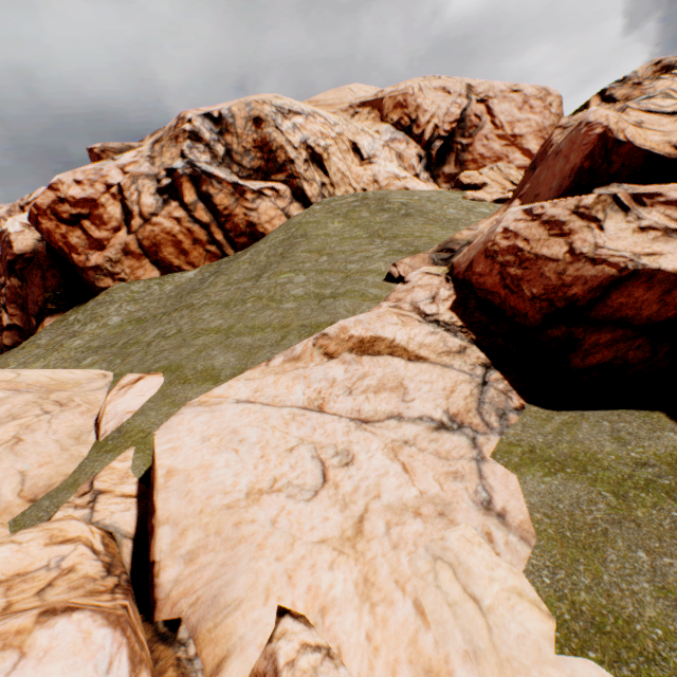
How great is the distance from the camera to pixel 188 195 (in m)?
30.8

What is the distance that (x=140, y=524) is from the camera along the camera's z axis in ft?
22.5

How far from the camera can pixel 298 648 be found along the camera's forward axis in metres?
3.93

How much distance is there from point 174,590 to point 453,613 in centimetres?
396

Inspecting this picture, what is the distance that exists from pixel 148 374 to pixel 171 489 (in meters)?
8.07

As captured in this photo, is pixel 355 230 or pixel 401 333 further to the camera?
pixel 355 230

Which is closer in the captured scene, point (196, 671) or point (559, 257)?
point (196, 671)

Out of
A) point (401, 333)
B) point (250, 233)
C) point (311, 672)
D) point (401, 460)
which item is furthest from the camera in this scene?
point (250, 233)

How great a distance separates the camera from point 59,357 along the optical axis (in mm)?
22594

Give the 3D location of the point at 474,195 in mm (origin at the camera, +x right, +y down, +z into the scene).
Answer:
(12655, -13345, 31516)

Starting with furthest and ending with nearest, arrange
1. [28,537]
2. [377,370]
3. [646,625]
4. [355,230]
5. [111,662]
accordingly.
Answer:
[355,230]
[377,370]
[28,537]
[646,625]
[111,662]

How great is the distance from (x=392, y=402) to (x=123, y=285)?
3153cm

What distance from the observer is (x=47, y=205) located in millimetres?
31281

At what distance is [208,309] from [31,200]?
4484 centimetres

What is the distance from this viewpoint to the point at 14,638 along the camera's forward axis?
297 centimetres

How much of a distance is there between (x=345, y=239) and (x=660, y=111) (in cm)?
1582

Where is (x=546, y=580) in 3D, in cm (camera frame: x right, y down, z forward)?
(317, 368, 516)

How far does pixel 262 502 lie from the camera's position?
6.00m

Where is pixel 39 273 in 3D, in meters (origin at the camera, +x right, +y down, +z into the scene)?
(-31.15, -6.78, 35.28)

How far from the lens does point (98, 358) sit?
763 inches

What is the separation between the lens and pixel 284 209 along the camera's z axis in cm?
3306

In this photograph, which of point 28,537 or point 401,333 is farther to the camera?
point 401,333

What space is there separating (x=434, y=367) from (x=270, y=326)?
24.1 feet
